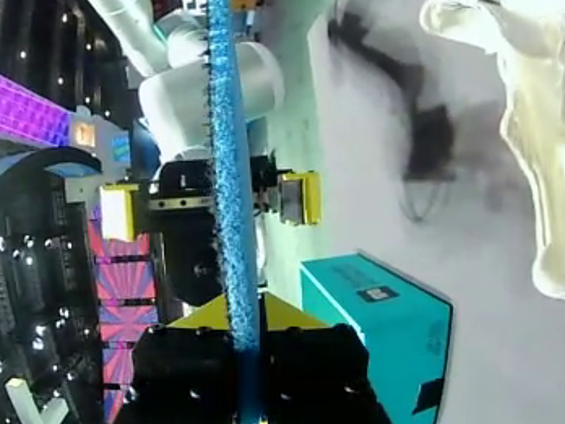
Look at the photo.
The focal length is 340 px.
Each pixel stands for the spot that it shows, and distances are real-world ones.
The straight-line distance between point x=536, y=173 and point x=435, y=252 is thirty centimetres.
The straight-line distance between point x=7, y=96 and point x=382, y=26 is five hundred fifteen centimetres.
The straight-line distance between point x=30, y=13 and point x=406, y=125 is six hundred forty-four centimetres.
From the viewpoint of this photo, point x=435, y=252 is forty-seven centimetres away.
